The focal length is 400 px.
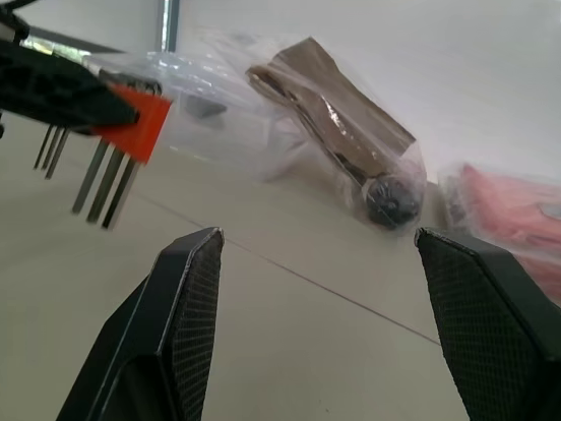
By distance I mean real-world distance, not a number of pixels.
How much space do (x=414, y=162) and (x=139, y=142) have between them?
16.07 inches

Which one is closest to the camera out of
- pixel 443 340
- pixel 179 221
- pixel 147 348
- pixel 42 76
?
pixel 147 348

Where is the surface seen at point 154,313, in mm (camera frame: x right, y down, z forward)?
(-20, 17, 63)

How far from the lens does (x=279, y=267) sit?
0.352m

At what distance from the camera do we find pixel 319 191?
47.9cm

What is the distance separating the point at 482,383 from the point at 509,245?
374mm

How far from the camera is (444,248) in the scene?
0.287 feet

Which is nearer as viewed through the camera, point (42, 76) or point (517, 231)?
point (42, 76)

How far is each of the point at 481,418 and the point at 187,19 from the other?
0.911 metres

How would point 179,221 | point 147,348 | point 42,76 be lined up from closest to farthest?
point 147,348 → point 42,76 → point 179,221

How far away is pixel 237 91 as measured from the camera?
467 millimetres

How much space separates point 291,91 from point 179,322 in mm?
433

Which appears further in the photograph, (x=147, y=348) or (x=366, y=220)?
(x=366, y=220)

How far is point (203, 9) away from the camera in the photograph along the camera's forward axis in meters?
0.823

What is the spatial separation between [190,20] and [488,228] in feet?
2.353

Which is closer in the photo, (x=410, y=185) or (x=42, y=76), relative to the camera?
(x=42, y=76)

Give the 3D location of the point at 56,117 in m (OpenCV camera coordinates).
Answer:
(-0.095, -0.040, 0.166)

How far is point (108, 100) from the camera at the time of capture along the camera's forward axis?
0.170 meters

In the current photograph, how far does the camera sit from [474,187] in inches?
18.22

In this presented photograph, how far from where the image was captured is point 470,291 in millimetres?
76

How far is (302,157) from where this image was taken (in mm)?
470

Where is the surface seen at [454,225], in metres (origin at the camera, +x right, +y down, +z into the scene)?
(0.179, 0.015, 0.419)

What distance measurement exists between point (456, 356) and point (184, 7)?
0.907 m
